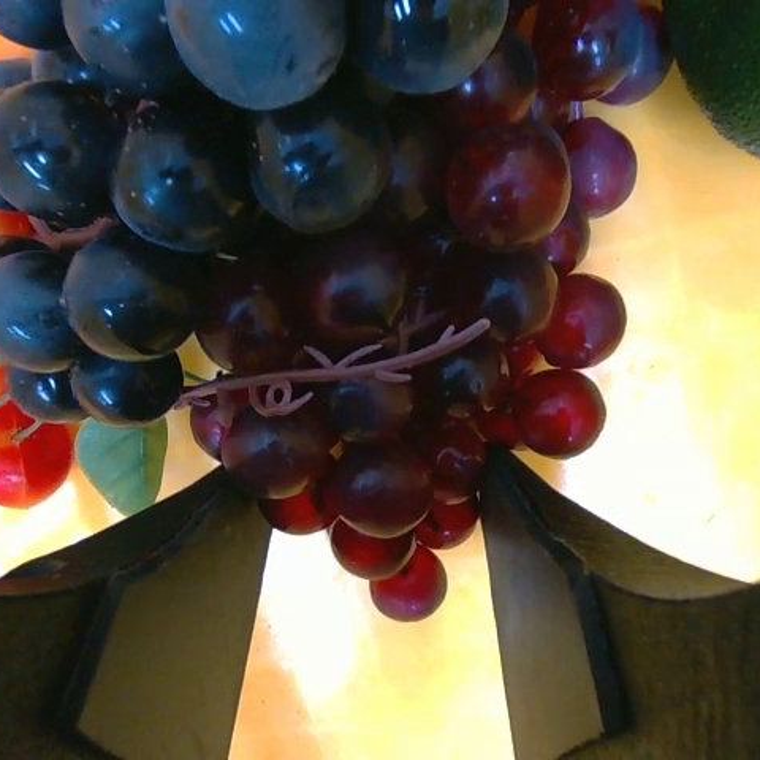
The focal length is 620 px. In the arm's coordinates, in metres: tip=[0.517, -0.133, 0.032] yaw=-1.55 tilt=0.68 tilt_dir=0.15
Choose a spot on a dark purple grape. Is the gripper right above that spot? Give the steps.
Dark purple grape: pixel (262, 54)
Where the gripper would land: (377, 456)
Error right in the image ~ -0.001 m
Error up in the image ~ 0.069 m
Image right, in the arm's axes = (cos(yaw), sin(yaw)) = (cos(-1.55), sin(-1.55)) = (0.021, -1.000)
Image up, in the arm's axes = (-sin(yaw), cos(yaw)) = (1.000, 0.021)
Move = error right * image right + error up * image up = -0.001 * (0.021, -1.000) + 0.069 * (1.000, 0.021) = (0.069, 0.002) m
Goal = tip + move = (0.517, -0.133) + (0.069, 0.002) = (0.586, -0.131) m
Distance to move = sqrt(0.069**2 + 0.002**2) = 0.069 m
Lined up (within 0.02 m)? 0.069 >= 0.02, so no
